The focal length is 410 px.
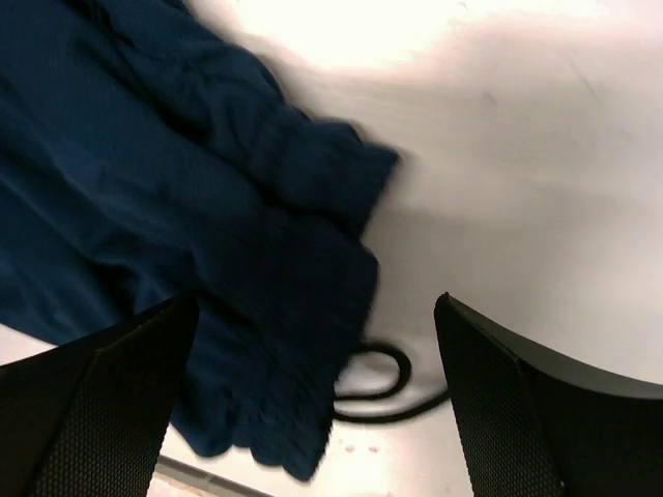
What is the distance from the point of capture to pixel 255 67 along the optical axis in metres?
0.137

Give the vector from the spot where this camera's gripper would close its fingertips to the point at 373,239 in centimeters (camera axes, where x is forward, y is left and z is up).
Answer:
(1.7, -2.3, 2.3)

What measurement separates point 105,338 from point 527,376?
0.315 ft

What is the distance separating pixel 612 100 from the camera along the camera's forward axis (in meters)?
0.117

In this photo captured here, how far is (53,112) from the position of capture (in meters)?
0.147

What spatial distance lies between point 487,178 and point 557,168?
2.2cm

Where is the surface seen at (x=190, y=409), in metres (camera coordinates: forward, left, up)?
(0.188, 0.066, -0.072)

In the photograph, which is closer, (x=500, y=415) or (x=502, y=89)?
(x=500, y=415)

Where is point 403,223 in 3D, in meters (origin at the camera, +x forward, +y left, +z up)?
(0.158, -0.028, 0.012)

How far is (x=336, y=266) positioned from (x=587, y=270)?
9.2 cm

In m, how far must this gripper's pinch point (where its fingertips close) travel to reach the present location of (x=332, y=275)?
0.012

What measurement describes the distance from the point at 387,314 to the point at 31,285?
0.572ft

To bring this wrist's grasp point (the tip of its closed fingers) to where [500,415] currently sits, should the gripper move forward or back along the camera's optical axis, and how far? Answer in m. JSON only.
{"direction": "back", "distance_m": 0.058}

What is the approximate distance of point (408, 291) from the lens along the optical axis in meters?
0.175

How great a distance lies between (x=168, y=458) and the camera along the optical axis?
1.128ft

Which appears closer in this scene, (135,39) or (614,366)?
(135,39)

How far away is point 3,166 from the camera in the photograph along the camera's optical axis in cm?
17.0

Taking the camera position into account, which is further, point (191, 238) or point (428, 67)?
point (191, 238)

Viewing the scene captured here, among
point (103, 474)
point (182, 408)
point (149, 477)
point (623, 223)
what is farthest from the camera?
point (182, 408)

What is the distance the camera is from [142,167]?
145 mm

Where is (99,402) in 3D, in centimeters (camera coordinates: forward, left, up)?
(8.8, 5.1, -3.2)

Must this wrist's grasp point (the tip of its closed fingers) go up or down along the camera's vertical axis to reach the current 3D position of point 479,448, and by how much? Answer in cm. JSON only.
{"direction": "down", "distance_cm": 3.4}

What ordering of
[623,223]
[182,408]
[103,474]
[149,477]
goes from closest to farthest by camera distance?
[103,474]
[149,477]
[623,223]
[182,408]

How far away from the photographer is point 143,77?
14.4 cm

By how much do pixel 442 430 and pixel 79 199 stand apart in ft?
0.692

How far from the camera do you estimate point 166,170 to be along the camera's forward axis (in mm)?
145
